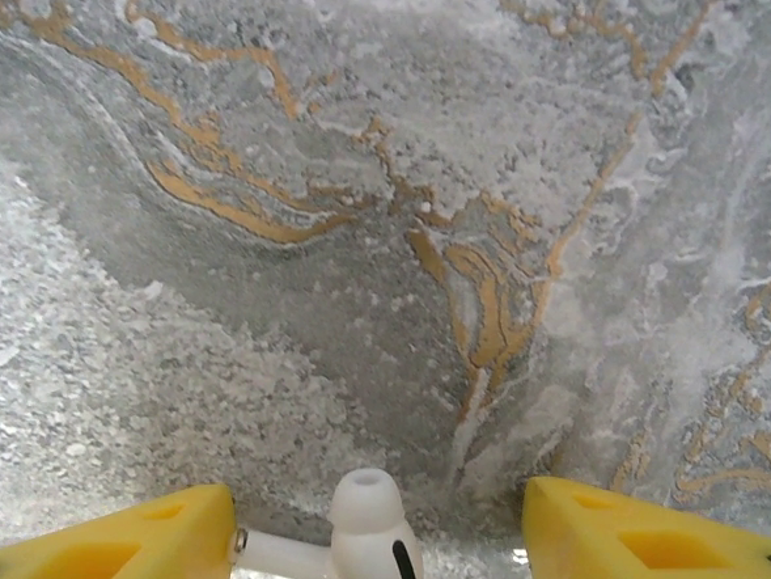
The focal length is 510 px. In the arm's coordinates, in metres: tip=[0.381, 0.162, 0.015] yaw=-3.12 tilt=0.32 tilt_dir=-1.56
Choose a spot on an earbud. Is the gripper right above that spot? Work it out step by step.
Earbud: pixel (373, 557)
Going straight down, the gripper lands at: (379, 506)
Offset right in the image ≈ -0.001 m
Offset up in the image ≈ -0.003 m
Image right, in the arm's axes = (cos(yaw), sin(yaw)) = (cos(-3.12), sin(-3.12)) = (-1.000, -0.022)
Image up, in the arm's axes = (-sin(yaw), cos(yaw)) = (0.022, -1.000)
Move = offset right × image right + offset up × image up = -0.001 × (-1.000, -0.022) + (-0.003) × (0.022, -1.000) = (0.001, 0.003) m
New position = tip + move = (0.381, 0.162) + (0.001, 0.003) = (0.382, 0.165) m
Length of the move = √(0.001² + 0.003²) = 0.003 m
Lined up (within 0.02 m)? 0.003 < 0.02, so yes
